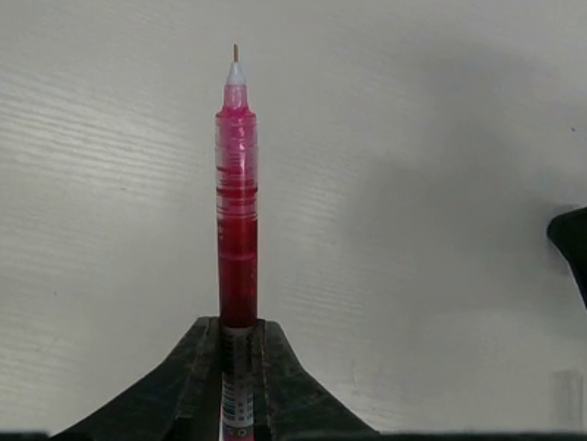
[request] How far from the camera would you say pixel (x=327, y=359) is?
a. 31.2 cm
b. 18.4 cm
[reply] a
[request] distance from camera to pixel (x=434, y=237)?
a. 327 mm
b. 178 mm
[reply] a
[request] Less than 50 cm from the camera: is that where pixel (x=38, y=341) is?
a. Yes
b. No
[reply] a
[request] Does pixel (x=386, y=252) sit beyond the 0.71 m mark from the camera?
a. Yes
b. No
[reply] b
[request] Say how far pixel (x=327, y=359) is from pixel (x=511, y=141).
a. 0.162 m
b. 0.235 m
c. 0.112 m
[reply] a
